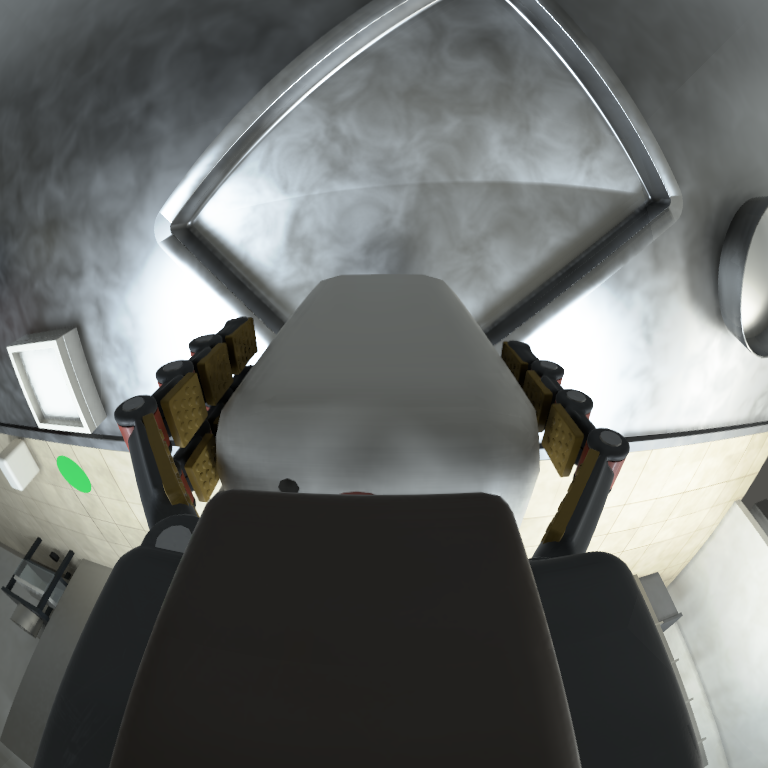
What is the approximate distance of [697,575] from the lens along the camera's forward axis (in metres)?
2.284

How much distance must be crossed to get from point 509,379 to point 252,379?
87mm

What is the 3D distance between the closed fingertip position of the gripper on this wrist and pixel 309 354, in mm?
49

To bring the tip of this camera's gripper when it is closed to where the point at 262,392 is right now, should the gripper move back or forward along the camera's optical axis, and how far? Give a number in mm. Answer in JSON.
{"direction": "back", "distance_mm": 60}

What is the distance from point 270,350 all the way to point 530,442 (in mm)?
102

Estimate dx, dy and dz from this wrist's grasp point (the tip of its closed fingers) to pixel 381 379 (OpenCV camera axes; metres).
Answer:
(0.002, 0.009, -0.058)

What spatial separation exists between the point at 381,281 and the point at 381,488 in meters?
0.164

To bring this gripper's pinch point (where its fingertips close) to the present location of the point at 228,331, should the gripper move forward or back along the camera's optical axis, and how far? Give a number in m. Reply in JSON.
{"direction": "back", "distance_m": 0.025}

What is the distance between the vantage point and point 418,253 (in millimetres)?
383

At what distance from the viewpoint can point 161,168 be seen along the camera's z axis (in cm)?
32.5

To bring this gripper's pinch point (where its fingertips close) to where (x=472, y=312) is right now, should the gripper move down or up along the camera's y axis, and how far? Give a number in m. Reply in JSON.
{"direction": "up", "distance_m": 0.075}

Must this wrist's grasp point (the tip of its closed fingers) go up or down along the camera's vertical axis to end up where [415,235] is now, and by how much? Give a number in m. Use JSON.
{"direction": "up", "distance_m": 0.153}

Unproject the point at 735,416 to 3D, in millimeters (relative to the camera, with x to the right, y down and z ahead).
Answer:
(743, 69, 501)

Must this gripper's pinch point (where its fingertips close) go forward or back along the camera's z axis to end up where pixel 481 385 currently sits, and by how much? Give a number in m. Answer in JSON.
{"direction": "back", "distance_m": 0.060}

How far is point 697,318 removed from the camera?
0.408 meters

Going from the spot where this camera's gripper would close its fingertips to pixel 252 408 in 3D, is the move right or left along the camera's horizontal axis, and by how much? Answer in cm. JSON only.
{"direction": "left", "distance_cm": 3.8}

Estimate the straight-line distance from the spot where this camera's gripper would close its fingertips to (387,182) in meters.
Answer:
0.270

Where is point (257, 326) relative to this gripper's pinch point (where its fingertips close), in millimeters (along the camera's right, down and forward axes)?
(-139, -54, 213)

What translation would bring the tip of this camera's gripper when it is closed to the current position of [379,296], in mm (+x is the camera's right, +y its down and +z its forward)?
(0, -38, 27)

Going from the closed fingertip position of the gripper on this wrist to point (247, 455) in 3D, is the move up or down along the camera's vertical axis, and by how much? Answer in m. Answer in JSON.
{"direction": "down", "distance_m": 0.031}
